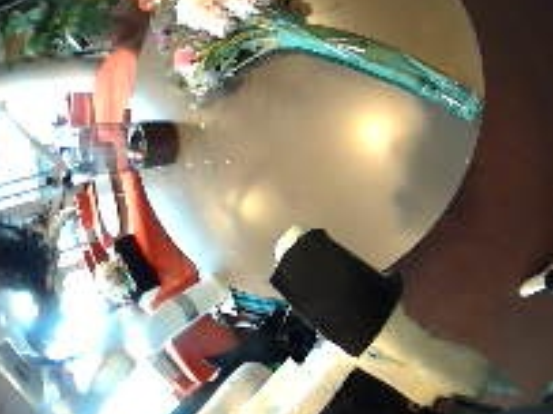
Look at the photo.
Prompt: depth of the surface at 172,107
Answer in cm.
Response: About 46.2 centimetres.

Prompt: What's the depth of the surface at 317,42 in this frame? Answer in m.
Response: About 0.210 metres.

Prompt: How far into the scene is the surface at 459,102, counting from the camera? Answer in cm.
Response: About 16.2 centimetres.

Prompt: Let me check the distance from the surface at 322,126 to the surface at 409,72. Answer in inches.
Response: About 5.6 inches.

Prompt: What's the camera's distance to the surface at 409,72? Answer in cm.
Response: About 17.4 centimetres.

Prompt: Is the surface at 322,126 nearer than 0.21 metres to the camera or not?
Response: No.

